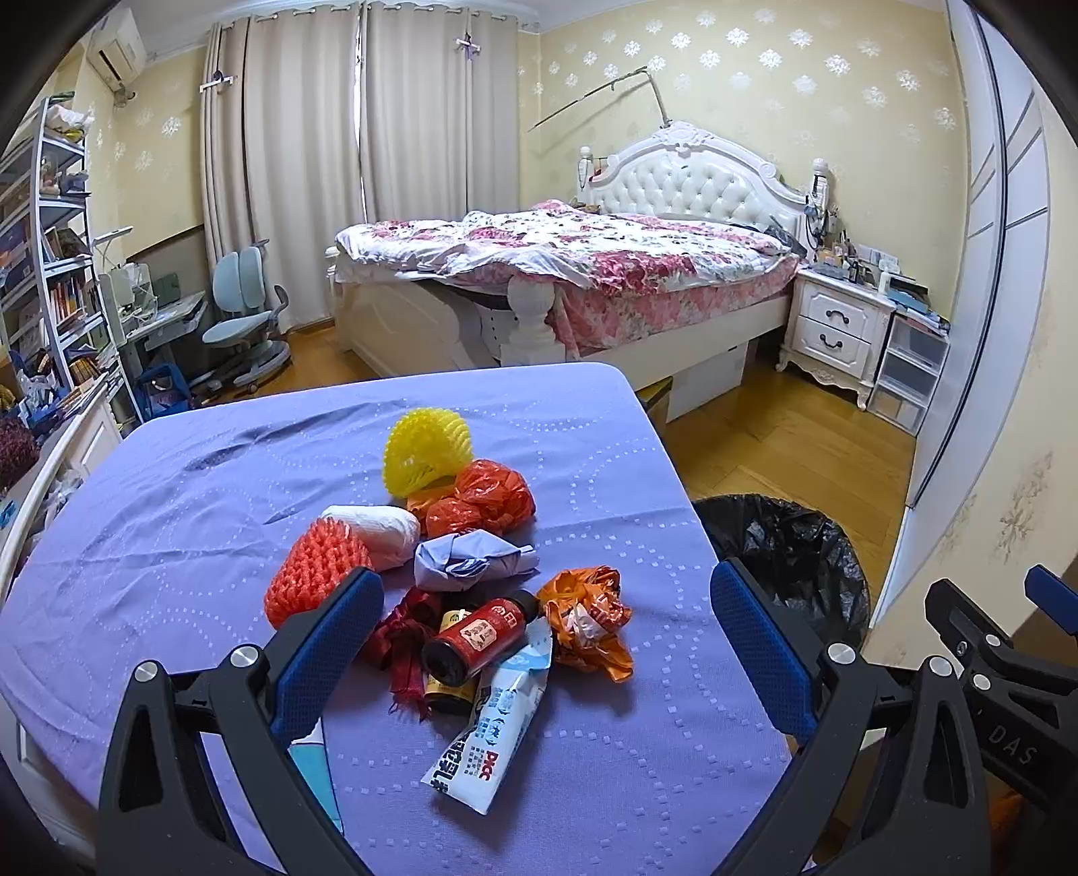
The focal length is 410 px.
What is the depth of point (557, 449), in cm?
34.0
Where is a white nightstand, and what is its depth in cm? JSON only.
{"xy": [836, 331], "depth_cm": 152.2}
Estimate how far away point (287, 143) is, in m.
1.73
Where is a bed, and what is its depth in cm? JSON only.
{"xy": [573, 270], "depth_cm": 75.1}
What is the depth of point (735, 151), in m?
1.76
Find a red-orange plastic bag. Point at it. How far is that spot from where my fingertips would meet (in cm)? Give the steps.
Where the fingertips would meet: at (541, 560), depth ≈ 13.1 cm
Red-orange plastic bag: at (486, 503), depth ≈ 24.4 cm
Ahead = object depth − fingertip depth = 24.4 − 13.1 = 11.3 cm
Right of the fingertips ≈ -3.3 cm
Down from the fingertips ≈ -0.5 cm
Straight-line distance = √(ahead² + right² + down²) = √(11.3² + (-3.3)² + (-0.5)²) = 11.8 cm
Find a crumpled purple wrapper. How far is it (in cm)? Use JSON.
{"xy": [472, 563], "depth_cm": 21.0}
